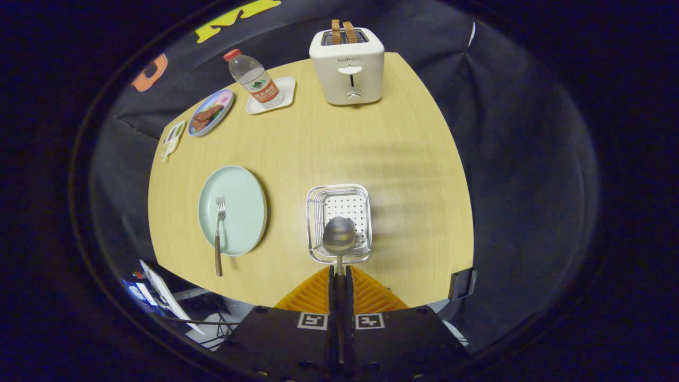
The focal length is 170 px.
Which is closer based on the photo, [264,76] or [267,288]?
[264,76]

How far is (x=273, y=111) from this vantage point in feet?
1.136

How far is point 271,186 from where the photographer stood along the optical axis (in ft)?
1.053

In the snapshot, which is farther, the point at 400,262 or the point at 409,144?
the point at 409,144

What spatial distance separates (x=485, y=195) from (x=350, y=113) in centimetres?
39.0

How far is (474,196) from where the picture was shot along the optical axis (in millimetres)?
313

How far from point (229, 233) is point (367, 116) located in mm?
418

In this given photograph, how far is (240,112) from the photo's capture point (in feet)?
1.177

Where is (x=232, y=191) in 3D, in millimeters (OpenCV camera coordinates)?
(-245, -8, 316)

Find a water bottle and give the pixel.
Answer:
(253, 78)

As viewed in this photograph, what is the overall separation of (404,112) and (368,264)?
365 millimetres

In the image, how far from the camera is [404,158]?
1.011 feet

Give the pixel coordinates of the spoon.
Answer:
(339,235)

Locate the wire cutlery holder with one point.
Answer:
(339, 194)

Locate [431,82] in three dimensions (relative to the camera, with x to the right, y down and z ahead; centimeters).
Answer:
(34.4, -50.8, 46.1)

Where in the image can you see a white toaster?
[347, 66]

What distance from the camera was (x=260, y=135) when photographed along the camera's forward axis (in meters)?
0.340

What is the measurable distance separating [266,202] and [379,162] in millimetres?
237

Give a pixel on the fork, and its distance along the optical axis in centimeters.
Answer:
(218, 228), 30.8 centimeters

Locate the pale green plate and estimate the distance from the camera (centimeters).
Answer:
[232, 209], 31.3 centimeters

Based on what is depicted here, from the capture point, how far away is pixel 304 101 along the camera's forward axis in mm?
342

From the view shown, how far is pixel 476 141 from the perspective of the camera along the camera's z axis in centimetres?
37.8

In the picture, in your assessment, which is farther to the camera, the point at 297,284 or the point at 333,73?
the point at 297,284
